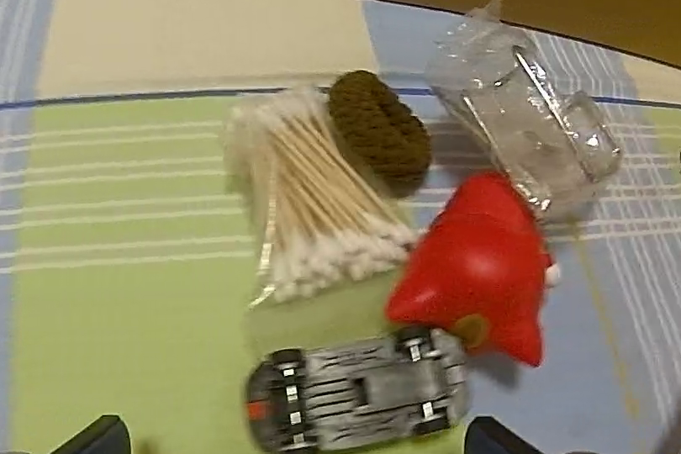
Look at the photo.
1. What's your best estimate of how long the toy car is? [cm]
6.5 centimeters
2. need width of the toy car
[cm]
3.0 centimeters
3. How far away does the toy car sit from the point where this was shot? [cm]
17.7 centimeters
